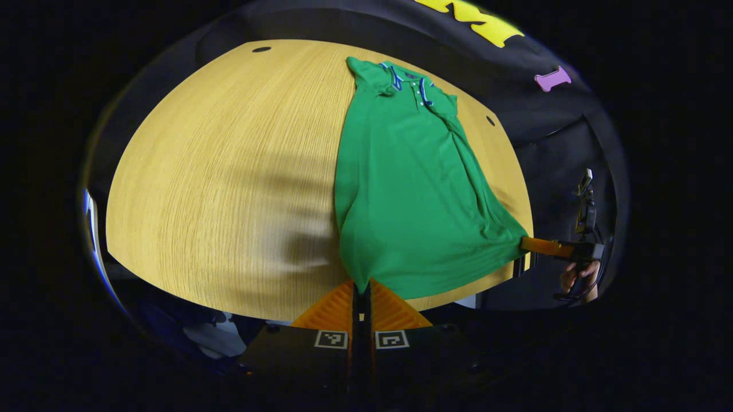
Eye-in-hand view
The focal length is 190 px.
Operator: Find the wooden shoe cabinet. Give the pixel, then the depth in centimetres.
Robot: I can't find the wooden shoe cabinet in this picture.
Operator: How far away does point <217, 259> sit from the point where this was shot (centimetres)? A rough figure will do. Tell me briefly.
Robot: I'd estimate 14 centimetres.
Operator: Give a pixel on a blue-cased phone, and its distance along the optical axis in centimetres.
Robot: This image doesn't seem to have a blue-cased phone in it.
